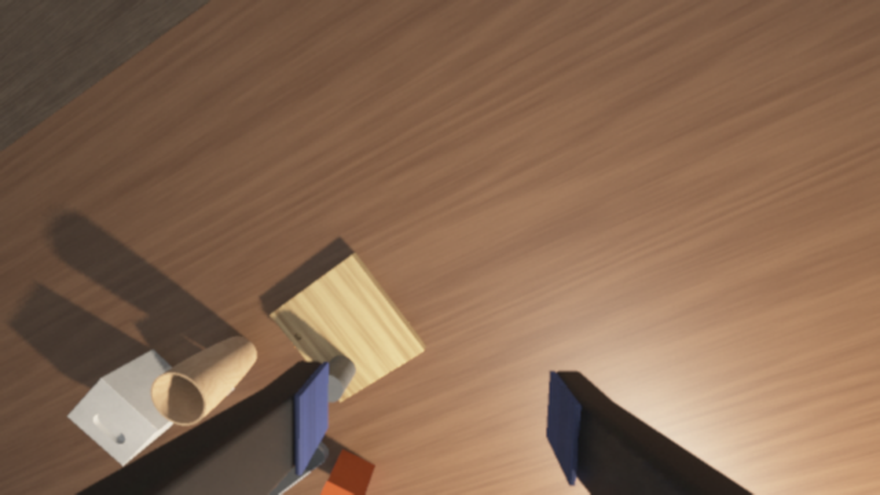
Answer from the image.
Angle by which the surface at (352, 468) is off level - 90°
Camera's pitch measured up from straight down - 14°
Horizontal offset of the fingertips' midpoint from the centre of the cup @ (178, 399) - 24.8 cm
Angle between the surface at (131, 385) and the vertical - 0°
